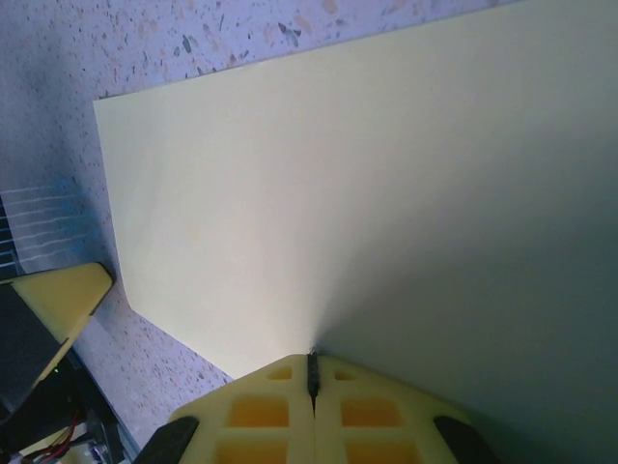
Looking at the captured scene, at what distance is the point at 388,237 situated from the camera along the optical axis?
6.9 centimetres

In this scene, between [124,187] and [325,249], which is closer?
[325,249]

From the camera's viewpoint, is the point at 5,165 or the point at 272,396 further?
the point at 5,165

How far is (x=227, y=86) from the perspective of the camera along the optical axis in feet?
0.302

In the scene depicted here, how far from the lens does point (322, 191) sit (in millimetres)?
78

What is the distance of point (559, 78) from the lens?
4.5 cm

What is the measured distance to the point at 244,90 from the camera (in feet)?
0.287

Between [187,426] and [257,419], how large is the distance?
1.6cm

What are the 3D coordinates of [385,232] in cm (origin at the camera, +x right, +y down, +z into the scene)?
(1.4, -0.1, 6.9)

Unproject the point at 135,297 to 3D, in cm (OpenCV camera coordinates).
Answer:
(-8.6, 3.0, 18.5)

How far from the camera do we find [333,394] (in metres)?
0.070

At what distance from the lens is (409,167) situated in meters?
0.063

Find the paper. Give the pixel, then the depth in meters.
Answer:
(338, 185), 0.075 meters

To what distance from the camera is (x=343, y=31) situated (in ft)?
0.214

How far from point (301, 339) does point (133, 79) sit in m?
0.103

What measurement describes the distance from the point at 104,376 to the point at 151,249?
0.675ft

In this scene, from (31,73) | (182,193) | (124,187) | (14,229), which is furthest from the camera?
(14,229)

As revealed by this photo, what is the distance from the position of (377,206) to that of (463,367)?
0.105 feet
